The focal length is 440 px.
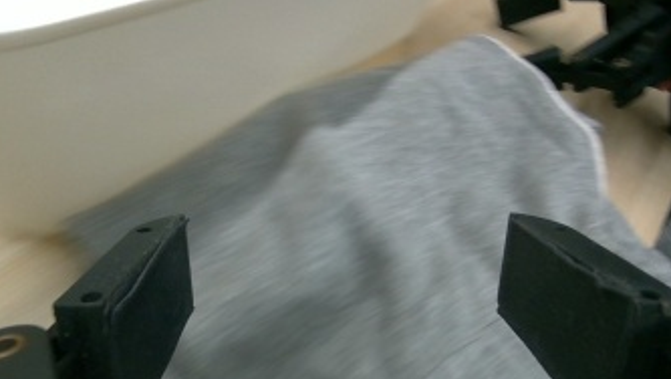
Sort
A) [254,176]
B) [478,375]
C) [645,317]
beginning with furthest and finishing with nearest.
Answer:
[254,176], [478,375], [645,317]

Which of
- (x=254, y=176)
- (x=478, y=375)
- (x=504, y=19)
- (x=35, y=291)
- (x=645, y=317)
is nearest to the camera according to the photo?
(x=645, y=317)

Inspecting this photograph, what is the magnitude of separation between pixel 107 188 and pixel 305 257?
3.19 inches

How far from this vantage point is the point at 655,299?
0.07 meters

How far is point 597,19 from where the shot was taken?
0.37m

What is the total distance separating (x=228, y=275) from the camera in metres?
0.16

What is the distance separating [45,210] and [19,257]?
19mm

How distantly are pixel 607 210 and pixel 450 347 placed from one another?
127 mm

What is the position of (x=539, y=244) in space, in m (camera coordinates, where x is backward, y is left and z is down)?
(-0.089, -0.040, 0.011)

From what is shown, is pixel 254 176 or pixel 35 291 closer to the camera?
pixel 35 291

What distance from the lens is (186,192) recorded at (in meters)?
0.18

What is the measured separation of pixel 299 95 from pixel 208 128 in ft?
0.19

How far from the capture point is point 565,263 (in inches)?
3.20

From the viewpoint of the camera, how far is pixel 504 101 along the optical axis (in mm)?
262

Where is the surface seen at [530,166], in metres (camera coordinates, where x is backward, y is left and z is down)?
(-0.242, -0.105, -0.012)

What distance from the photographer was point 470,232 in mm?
207

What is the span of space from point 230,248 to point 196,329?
34 mm

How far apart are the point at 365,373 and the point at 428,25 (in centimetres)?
23.2

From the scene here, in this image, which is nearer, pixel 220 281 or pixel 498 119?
pixel 220 281

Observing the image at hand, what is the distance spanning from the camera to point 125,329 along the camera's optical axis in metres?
0.06

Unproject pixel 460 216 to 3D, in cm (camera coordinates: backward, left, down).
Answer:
(-21.1, -5.9, 1.3)

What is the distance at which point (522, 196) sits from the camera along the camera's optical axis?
8.96 inches

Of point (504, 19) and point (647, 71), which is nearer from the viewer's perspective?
point (647, 71)
